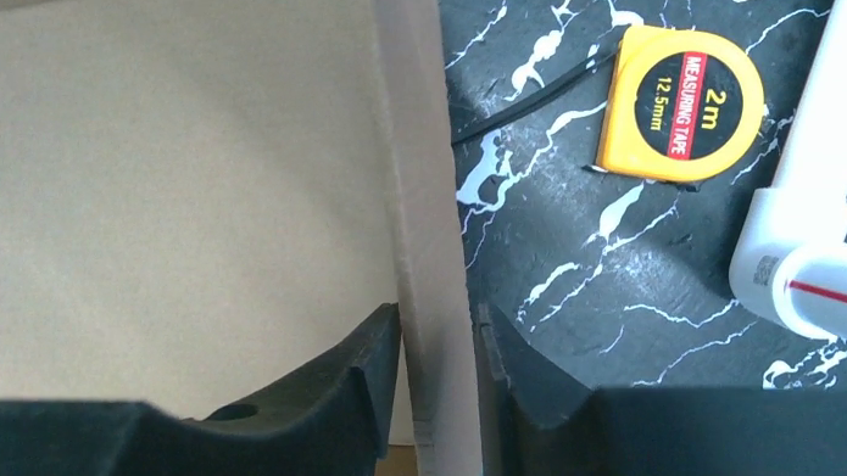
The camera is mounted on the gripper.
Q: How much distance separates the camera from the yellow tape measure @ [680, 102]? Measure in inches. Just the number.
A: 7.8
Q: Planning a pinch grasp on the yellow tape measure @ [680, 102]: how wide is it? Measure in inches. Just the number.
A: 2.2
